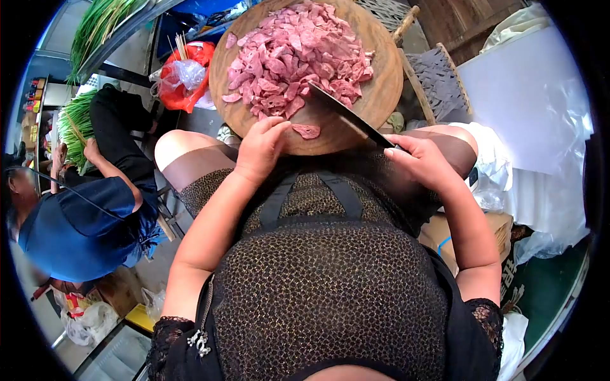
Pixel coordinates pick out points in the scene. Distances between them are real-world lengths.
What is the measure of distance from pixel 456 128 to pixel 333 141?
312mm

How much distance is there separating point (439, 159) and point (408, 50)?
806 mm

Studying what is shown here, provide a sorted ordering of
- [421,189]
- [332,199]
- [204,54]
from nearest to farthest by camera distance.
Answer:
[332,199], [421,189], [204,54]

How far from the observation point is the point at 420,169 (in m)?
0.258

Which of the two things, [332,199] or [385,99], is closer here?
[332,199]

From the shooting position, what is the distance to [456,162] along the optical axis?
31.2 centimetres

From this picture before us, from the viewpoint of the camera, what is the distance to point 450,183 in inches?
9.18

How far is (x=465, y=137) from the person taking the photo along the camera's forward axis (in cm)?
31.0

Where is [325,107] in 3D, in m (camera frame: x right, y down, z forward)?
(0.051, -0.165, 0.398)

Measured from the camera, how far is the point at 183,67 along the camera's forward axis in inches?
18.37

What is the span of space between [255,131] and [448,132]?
421 millimetres

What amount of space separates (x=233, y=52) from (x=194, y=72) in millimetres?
242

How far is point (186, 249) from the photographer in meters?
0.276

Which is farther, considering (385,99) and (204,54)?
(204,54)

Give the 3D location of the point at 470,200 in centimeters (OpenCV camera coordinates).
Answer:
(26.1, 2.5, 21.9)

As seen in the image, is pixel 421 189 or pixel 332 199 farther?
pixel 421 189

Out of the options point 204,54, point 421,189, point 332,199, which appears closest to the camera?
point 332,199

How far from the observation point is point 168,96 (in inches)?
20.14

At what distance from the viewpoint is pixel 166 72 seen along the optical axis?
0.505 metres

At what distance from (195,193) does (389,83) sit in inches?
19.17

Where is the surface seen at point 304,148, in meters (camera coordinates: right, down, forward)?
(0.004, -0.077, 0.419)

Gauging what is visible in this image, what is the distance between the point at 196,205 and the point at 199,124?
59.7cm

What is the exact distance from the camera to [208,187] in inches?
14.20
